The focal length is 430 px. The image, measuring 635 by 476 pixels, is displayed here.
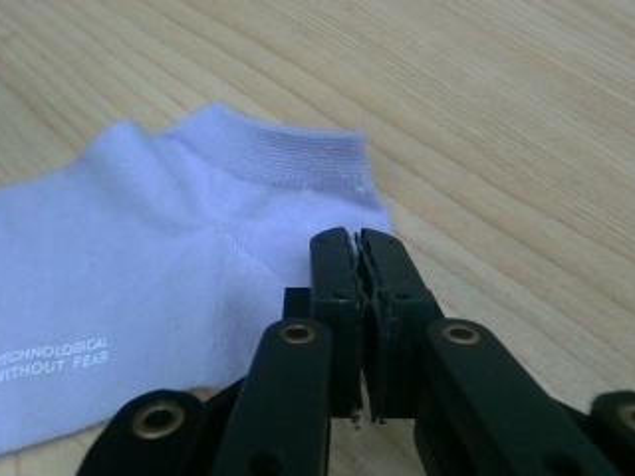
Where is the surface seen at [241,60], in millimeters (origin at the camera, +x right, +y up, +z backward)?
(-28, 65, -157)

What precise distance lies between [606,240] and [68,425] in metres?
0.144

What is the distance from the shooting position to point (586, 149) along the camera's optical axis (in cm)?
12.7

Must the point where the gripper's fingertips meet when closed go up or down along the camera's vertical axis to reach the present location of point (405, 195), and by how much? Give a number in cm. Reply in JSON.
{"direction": "up", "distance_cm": 1.9}

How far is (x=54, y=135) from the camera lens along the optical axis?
0.489 ft

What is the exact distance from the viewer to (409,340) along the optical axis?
0.073 m

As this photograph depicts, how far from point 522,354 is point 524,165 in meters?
0.055

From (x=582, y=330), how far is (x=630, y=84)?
8.5 cm

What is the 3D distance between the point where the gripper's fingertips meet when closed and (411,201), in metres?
0.028

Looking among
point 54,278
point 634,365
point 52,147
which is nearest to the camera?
point 634,365

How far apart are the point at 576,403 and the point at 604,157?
0.071 meters

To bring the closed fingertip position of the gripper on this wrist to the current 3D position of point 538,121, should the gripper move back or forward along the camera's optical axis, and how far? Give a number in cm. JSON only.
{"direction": "forward", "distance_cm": 2.0}

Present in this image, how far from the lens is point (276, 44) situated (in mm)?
159

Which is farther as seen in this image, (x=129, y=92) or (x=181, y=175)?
(x=129, y=92)

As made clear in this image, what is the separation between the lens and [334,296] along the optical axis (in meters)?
0.076

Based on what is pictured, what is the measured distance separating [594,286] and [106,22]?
19.7 centimetres

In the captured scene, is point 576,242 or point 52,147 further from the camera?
point 52,147

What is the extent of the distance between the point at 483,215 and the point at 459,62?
0.196ft

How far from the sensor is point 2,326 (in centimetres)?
11.4

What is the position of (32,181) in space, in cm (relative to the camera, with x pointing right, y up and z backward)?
(-9.1, 1.8, -13.7)

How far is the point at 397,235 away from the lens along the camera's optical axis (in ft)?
0.392

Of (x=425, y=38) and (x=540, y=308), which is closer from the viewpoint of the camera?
(x=540, y=308)

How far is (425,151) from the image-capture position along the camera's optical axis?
132mm

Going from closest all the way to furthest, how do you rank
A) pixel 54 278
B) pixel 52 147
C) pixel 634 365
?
pixel 634 365 → pixel 54 278 → pixel 52 147

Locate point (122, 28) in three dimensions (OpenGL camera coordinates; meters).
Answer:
(-0.079, 0.084, -0.172)

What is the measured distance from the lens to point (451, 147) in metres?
0.131

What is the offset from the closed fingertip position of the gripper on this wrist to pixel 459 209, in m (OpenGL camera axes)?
(0.032, 0.015, -0.009)
